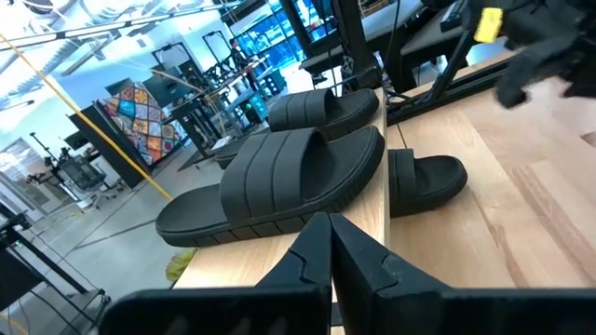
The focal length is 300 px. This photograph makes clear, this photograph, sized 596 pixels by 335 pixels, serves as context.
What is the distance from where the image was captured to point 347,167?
24.6 cm

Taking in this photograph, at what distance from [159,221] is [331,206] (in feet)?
0.694

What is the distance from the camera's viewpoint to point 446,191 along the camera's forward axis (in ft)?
1.264

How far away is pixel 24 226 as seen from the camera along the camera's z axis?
216.9cm

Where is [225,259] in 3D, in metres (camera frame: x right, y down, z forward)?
(-0.066, 0.078, 0.266)

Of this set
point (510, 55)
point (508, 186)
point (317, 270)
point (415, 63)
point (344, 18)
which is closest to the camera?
point (317, 270)

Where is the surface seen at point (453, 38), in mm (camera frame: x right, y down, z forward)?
(417, -360, 813)

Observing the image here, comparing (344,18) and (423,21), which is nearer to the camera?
(344,18)

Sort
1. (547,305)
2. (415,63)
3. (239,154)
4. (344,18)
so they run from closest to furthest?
(547,305), (239,154), (344,18), (415,63)

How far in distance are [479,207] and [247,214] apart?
0.292m

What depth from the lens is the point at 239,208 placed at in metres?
0.243

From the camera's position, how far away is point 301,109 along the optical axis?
0.374 meters

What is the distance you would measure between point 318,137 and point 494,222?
228mm

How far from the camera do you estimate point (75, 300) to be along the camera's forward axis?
98.43 inches

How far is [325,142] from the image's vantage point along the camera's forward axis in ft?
0.973

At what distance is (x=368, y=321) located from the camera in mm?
66

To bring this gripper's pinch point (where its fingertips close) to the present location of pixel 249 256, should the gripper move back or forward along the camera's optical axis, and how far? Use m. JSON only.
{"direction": "forward", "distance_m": 0.142}

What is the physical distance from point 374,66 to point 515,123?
0.277 meters

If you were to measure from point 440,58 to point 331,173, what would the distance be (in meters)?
0.803

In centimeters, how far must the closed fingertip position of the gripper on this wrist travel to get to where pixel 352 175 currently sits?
12.5

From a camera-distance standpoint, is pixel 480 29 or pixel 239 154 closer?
pixel 239 154

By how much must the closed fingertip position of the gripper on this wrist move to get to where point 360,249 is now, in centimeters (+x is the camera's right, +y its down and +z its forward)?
(0.5, 0.1, -3.4)

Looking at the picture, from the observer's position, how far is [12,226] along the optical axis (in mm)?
2141

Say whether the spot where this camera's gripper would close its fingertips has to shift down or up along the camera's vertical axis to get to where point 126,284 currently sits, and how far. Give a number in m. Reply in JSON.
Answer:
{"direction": "down", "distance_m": 0.932}

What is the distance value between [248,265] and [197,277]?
0.056 metres

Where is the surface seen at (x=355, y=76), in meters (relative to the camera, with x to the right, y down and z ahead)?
(0.114, -0.196, 0.627)

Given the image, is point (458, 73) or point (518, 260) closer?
point (518, 260)
